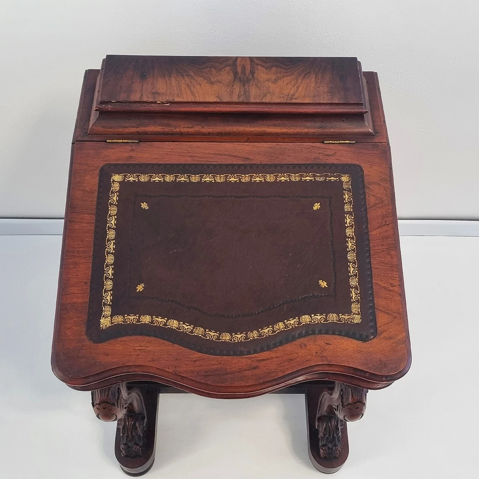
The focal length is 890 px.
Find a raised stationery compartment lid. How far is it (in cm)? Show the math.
Position in the image: (230, 84)
Edge pixels: (98, 84), (362, 85)
Apparent span = √((362 - 98)² + (85 - 84)²) = 264 px
Actual span ≈ 43.0 cm
Distance from the camera = focal length · actual span / apparent span = 890 · 43.0 / 264 = 145.0 cm
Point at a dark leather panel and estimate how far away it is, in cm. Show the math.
Position in the image: (230, 255)
Edge pixels: (94, 255), (367, 255)
Apparent span = 367 - 94 = 273 px
Actual span ≈ 42.5 cm
Distance from the camera = focal length · actual span / apparent span = 890 · 42.5 / 273 = 138.6 cm
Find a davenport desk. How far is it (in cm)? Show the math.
Position in the image: (230, 242)
Edge pixels: (227, 397), (232, 58)
Apparent span = √((232 - 227)² + (397 - 58)²) = 339 px
Actual span ≈ 53.5 cm
Distance from the camera = focal length · actual span / apparent span = 890 · 53.5 / 339 = 140.5 cm
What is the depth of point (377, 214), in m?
1.42
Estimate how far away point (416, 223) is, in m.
2.04
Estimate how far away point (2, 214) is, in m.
2.03
